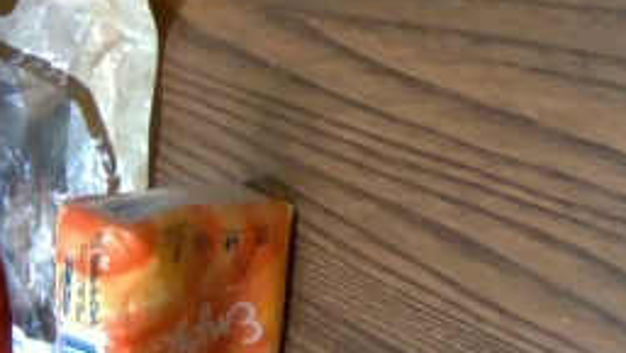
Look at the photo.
The nearer to the camera, of the point at [191, 222] and the point at [86, 13], is the point at [191, 222].
Looking at the point at [210, 8] and the point at [483, 108], the one further back is the point at [210, 8].
The distance between the lens and the point at [149, 23] is 252 mm.
In this image, the depth of the point at [3, 101] is roughly 279 mm.
The point at [86, 13] lies at a distance from the point at [191, 222] of about 87 mm.
